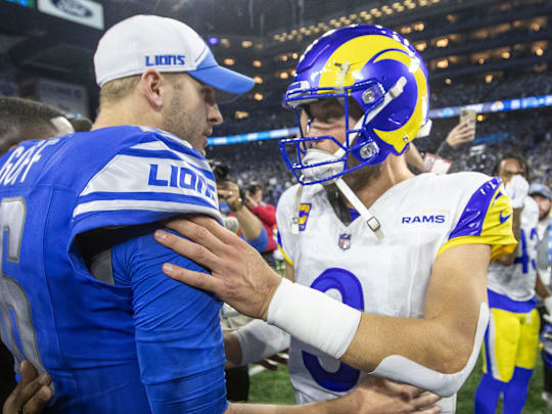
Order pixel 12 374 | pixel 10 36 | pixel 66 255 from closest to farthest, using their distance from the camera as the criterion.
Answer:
pixel 66 255 < pixel 12 374 < pixel 10 36

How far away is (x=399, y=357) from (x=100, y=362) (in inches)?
30.7

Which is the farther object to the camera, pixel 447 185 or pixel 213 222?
pixel 447 185

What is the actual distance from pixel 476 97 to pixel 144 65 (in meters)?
34.8

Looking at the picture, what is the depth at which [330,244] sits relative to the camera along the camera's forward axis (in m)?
1.59

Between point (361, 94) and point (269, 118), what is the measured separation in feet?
113

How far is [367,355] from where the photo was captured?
1.15 metres

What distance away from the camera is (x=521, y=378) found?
3.32m

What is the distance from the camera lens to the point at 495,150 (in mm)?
29813

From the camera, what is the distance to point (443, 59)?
35.5m

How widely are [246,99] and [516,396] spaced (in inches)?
1290

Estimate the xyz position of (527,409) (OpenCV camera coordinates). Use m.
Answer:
(2.36, 1.90, 4.02)

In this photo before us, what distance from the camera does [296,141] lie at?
1520 mm

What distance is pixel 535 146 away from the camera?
2969cm

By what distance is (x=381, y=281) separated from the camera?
1.43m

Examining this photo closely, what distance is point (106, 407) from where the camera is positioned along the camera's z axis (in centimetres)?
105

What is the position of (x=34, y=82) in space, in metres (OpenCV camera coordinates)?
(-14.33, -7.39, 24.38)

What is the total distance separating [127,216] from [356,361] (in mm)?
729

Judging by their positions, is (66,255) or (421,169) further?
(421,169)

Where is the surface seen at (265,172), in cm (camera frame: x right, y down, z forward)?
(-92, -292, 3521)

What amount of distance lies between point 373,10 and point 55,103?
24.5m

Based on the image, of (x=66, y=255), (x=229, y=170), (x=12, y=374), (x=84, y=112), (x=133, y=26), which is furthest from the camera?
(x=84, y=112)

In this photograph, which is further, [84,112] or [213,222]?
[84,112]
